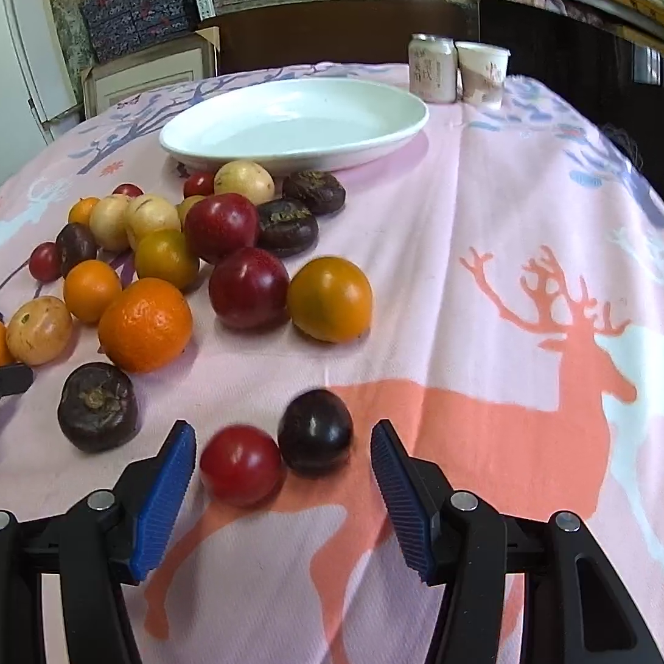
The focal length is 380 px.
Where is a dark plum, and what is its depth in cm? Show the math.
Location: (316, 433)
Endpoints: (279, 445), (352, 422)
Size in pixels = sqrt((352 - 279)^2 + (445 - 422)^2) = 77 px
Physical size: about 2.6 cm
Distance from the camera = focal length * physical size / size in pixels = 380 * 2.6 / 77 = 12.8 cm
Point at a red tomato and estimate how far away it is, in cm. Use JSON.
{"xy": [241, 464], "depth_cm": 11.3}
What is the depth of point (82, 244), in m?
0.216
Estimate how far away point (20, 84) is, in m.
0.943
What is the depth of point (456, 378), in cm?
14.6
